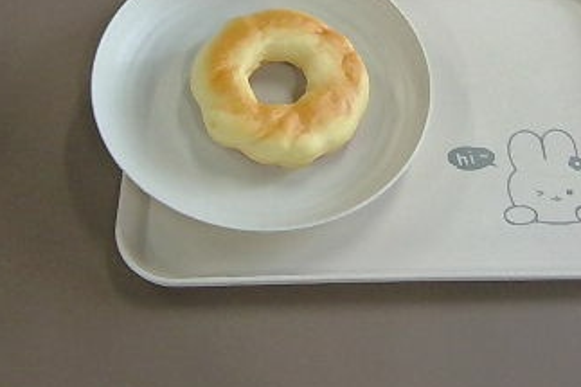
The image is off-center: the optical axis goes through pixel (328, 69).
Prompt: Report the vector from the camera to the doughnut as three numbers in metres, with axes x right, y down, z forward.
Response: (-0.024, 0.037, 0.469)

